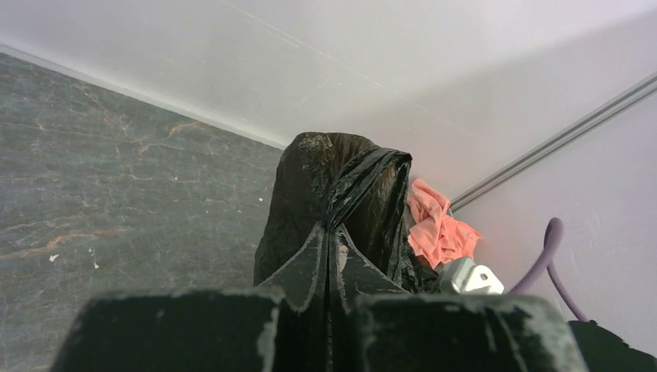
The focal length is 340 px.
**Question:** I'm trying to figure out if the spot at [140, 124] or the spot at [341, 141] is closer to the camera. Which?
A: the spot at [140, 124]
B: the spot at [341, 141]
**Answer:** B

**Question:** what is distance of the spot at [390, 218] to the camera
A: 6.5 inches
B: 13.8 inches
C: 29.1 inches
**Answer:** A

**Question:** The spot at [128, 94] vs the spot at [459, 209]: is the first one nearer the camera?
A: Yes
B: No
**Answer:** A

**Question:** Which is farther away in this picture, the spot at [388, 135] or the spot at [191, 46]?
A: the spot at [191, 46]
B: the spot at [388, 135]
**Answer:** B

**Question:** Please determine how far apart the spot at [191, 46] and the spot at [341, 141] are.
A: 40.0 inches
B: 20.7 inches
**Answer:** B

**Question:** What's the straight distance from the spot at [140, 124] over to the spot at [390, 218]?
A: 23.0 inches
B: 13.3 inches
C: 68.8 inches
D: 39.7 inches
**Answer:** A

